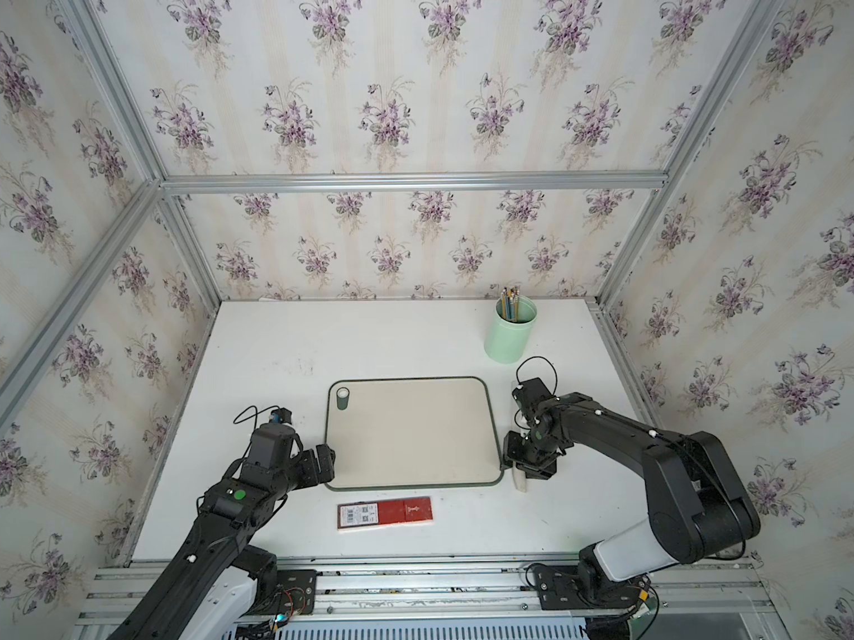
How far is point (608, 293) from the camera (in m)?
1.24
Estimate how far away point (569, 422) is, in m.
0.64
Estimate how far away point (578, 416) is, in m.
0.62
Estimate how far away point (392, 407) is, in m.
0.99
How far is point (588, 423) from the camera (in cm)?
60.3
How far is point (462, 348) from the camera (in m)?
1.11
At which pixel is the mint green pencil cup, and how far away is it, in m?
(507, 337), 1.028 m
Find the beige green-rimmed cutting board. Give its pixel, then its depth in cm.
(405, 433), 94.5 cm
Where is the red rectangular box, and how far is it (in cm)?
(398, 511), 82.6 cm
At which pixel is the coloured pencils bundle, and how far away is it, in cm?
(509, 297), 99.4 cm
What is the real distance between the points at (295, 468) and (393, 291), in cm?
66.8
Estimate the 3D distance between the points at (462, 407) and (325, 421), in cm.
33.0
